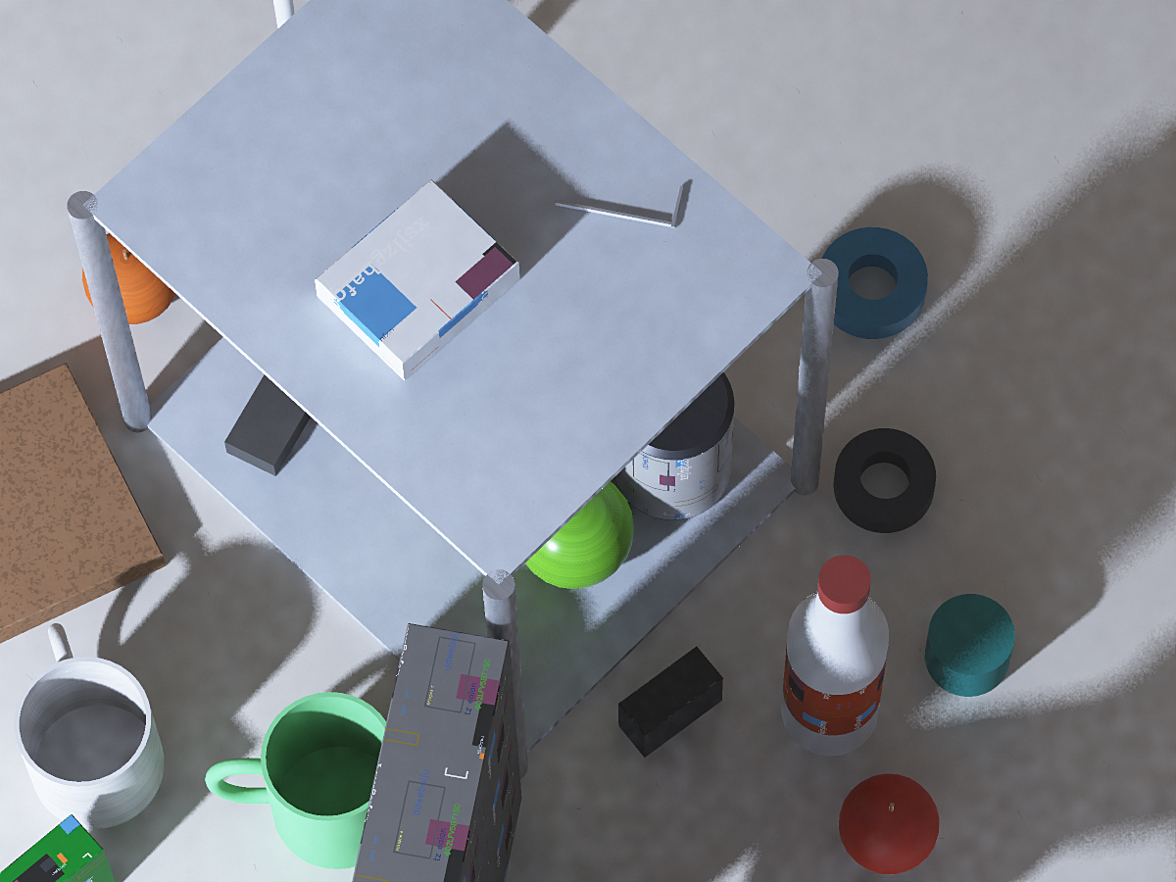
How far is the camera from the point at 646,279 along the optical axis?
104.89 inches

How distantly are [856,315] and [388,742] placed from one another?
539mm

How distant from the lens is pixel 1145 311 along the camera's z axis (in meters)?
3.004

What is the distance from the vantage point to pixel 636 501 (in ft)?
9.627

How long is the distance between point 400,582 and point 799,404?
0.287 metres

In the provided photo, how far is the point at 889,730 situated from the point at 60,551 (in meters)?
0.528

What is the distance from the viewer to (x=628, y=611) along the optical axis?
9.596ft

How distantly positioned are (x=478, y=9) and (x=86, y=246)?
266mm

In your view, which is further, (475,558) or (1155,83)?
(1155,83)

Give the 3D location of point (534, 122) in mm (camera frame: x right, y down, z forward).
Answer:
(-31, -184, 2703)

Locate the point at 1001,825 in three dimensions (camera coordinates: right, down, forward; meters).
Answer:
(0.253, 0.236, 2.876)

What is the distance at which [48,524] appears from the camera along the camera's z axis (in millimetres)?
2934

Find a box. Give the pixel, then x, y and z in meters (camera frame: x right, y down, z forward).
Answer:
(417,279), at (-0.096, -0.091, 2.638)

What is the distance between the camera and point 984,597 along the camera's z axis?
2889mm

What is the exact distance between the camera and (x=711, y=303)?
2658mm

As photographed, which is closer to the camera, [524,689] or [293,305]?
[293,305]

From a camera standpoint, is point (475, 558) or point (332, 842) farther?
point (332, 842)

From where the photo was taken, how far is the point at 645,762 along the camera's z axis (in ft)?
9.492
